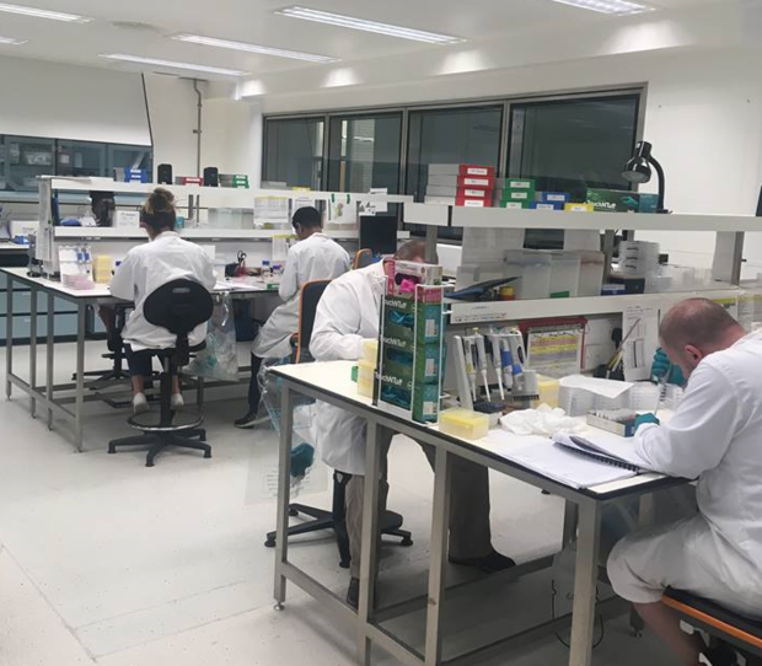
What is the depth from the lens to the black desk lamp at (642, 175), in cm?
292.8
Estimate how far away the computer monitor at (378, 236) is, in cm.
560.2
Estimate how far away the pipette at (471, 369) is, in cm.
215.8
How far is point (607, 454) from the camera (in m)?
1.924
